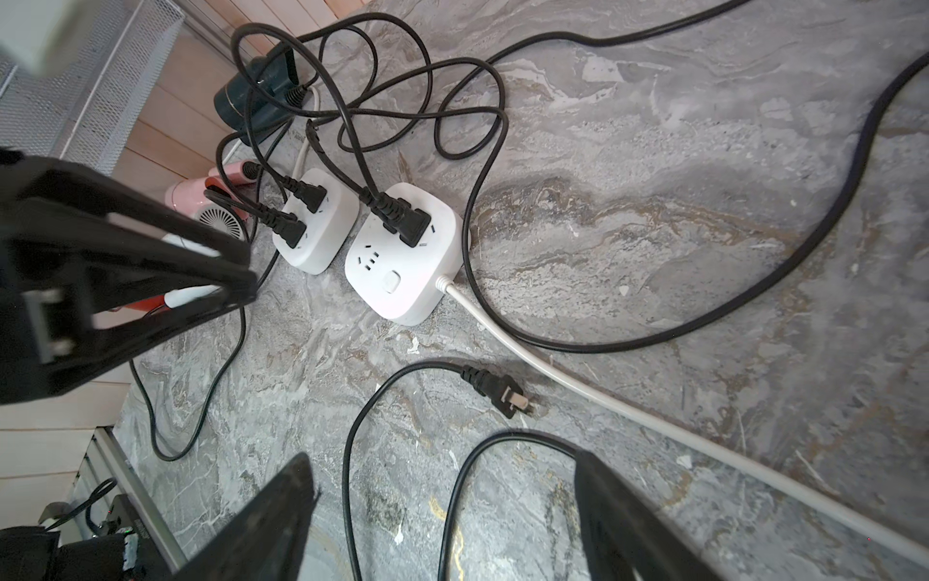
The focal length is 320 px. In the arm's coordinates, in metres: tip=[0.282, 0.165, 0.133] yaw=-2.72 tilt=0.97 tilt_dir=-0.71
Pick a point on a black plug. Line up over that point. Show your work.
Black plug: at (501, 388)
Going straight down, the gripper lands at: (555, 449)
Gap right in the picture ≈ -0.022 m
Gap up in the picture ≈ 0.031 m
Picture right, in the arm's axes = (cos(yaw), sin(yaw)) = (cos(-2.72), sin(-2.72)) = (-0.912, -0.409)
Picture up, in the arm's axes = (-sin(yaw), cos(yaw)) = (0.409, -0.912)
Move = gap right × picture right + gap up × picture up = -0.022 × (-0.912, -0.409) + 0.031 × (0.409, -0.912) = (0.033, -0.019) m
Goal = tip + move = (0.282, 0.165) + (0.033, -0.019) = (0.315, 0.146) m
Distance to move = √(0.033² + (-0.019)²) = 0.038 m
Lined up already (within 0.02 m)? 0.038 ≥ 0.02, so no
